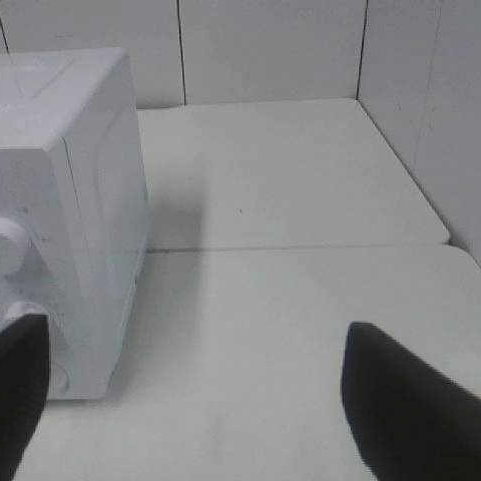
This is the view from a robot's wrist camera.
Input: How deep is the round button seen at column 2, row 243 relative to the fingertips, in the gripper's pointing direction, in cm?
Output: 21.7
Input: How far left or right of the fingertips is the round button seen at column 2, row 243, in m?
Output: left by 0.131
